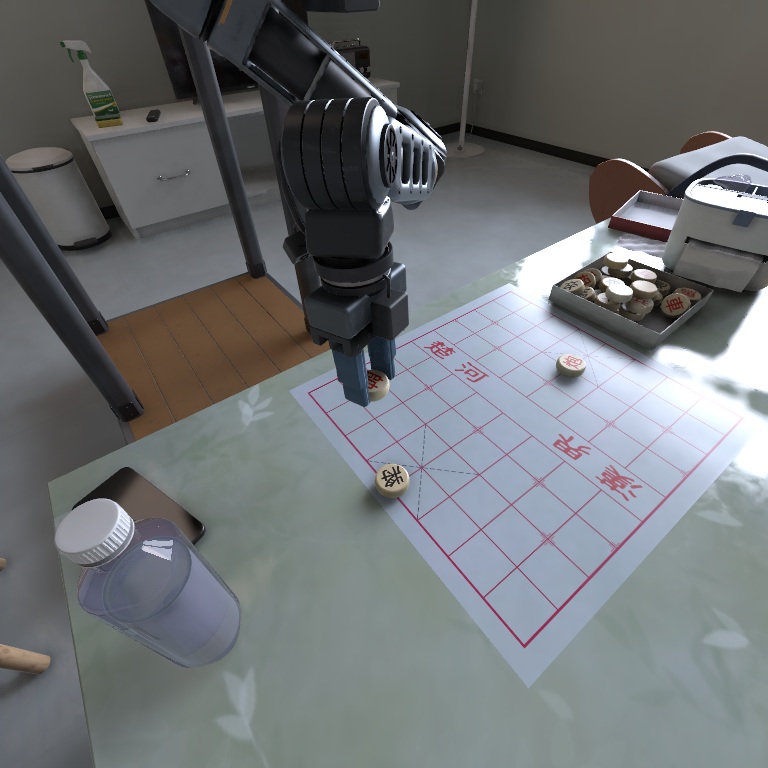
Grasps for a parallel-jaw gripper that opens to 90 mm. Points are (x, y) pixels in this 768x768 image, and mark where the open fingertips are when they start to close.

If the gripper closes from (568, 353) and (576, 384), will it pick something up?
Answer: Yes

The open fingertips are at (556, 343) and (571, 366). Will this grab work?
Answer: No

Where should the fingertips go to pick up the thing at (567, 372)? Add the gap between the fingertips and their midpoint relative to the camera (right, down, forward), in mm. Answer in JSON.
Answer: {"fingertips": [[548, 361], [591, 375]], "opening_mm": 61, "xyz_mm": [277, -23, 605]}

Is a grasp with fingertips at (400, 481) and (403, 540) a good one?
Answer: No

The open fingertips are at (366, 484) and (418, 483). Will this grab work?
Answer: Yes

